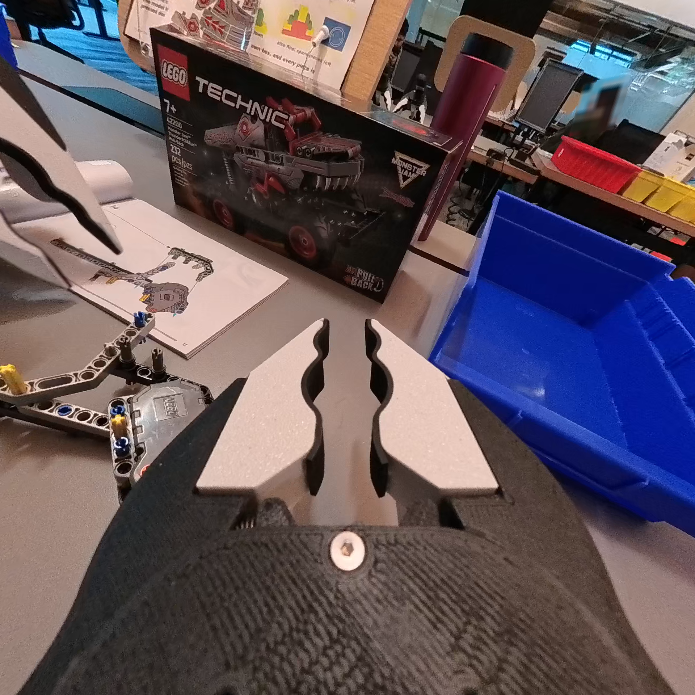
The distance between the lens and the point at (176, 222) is 30 cm.
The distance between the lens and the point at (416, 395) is 9 cm.
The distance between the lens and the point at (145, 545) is 5 cm.
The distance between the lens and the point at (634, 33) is 432 cm.
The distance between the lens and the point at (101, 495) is 14 cm.
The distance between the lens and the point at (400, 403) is 8 cm.
